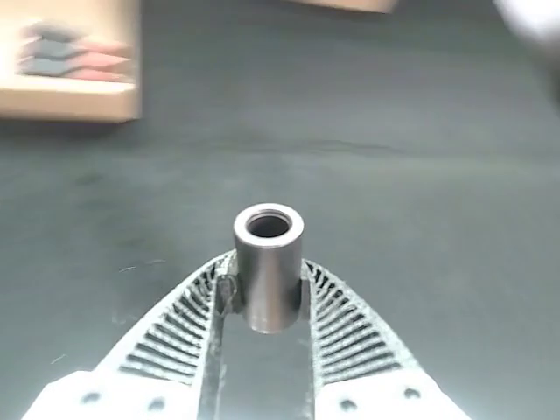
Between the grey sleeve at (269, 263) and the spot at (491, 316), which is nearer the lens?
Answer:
The grey sleeve at (269, 263).
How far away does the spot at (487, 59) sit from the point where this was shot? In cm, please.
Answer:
Around 51.1 cm.
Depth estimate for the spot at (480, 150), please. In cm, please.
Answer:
Around 44.3 cm.
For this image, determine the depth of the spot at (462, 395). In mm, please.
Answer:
Around 327 mm.
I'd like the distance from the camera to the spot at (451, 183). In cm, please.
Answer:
Around 41.2 cm.
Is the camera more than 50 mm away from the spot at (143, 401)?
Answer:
Yes.
